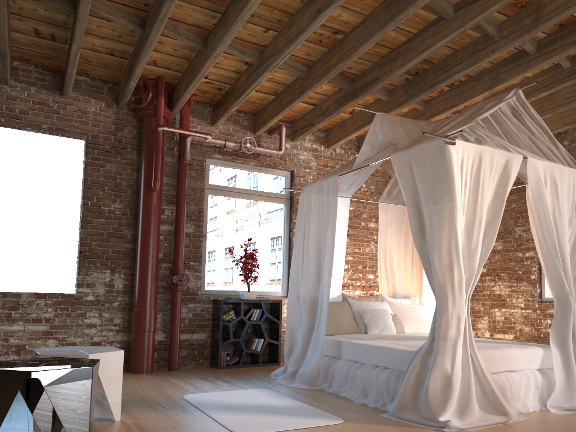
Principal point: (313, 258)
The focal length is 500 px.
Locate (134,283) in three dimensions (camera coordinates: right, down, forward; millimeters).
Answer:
(-2112, 294, 5871)

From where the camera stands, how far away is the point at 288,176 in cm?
709

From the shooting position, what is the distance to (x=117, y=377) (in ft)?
11.4

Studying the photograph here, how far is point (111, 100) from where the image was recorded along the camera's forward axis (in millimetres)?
5853

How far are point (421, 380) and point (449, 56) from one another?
352 centimetres

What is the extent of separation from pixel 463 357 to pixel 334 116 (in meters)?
3.66

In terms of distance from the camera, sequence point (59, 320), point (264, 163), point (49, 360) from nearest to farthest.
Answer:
1. point (49, 360)
2. point (59, 320)
3. point (264, 163)

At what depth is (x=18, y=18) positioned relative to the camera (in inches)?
182

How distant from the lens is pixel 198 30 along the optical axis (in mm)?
4820

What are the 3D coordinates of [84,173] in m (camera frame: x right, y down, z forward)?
(-2.62, -0.98, 5.69)

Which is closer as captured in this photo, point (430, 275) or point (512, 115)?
point (430, 275)

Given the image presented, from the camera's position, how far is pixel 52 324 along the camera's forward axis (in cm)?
541

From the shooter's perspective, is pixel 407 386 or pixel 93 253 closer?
pixel 407 386

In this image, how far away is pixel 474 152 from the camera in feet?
12.5

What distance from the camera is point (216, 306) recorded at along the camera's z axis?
6.19 metres

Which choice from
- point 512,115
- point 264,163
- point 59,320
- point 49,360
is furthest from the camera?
point 264,163

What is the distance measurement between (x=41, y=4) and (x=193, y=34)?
1.32 metres

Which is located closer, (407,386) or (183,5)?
(407,386)

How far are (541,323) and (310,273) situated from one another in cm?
362

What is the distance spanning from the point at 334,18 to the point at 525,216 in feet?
13.5

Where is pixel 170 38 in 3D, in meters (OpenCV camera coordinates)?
(-1.43, -2.20, 4.95)

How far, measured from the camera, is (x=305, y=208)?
5378mm

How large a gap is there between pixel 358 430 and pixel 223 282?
142 inches
